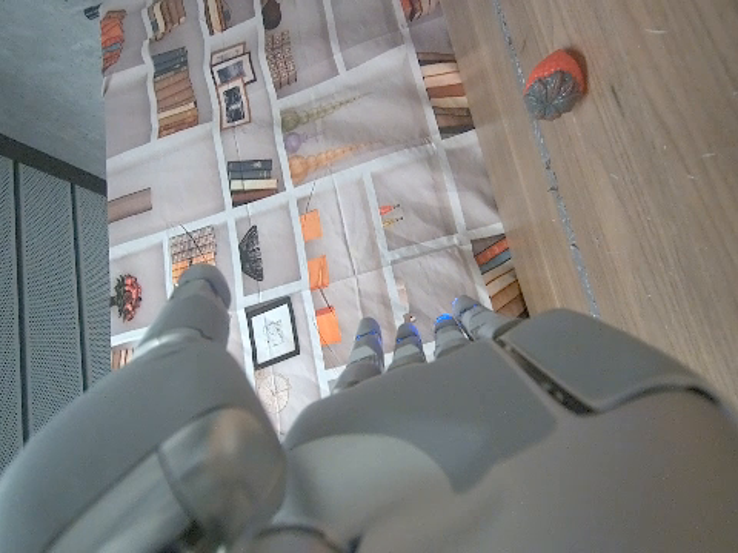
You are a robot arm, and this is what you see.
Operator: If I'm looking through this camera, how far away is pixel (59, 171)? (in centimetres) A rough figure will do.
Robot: 147
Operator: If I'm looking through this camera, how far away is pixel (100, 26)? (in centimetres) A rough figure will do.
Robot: 94
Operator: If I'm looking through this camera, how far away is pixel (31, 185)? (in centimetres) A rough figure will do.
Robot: 136
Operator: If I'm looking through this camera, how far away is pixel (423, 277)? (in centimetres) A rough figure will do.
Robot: 61
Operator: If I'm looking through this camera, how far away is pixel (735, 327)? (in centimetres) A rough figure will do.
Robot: 17
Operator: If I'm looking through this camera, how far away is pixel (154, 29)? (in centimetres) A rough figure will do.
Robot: 89
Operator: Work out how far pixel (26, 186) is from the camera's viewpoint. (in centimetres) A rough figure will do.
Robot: 135
